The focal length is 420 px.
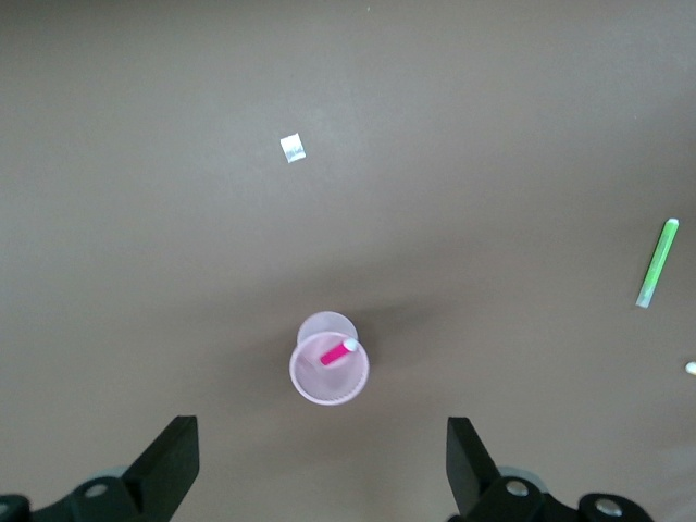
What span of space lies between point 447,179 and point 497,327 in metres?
0.22

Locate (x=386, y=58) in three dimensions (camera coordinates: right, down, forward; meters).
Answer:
(0.044, -0.260, 0.524)

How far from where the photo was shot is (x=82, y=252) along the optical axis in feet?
1.74

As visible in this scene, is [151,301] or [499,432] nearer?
[151,301]

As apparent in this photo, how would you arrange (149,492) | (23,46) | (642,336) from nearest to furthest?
(149,492) → (23,46) → (642,336)

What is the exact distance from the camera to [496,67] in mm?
538

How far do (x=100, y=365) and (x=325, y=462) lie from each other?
0.34m

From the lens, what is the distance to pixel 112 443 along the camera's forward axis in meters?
0.58

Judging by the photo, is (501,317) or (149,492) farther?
(501,317)

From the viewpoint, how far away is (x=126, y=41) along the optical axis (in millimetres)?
495

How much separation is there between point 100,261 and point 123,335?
10.1 centimetres

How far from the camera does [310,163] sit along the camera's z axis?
53.8 centimetres

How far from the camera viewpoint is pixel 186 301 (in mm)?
553

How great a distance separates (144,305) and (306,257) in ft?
0.72

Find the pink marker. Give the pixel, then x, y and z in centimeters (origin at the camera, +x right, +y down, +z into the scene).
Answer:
(337, 351), at (-1.6, 10.3, 50.6)

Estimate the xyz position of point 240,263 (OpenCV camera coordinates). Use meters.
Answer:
(-0.144, -0.003, 0.551)

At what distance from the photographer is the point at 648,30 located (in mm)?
547

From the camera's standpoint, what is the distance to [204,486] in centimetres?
60.1
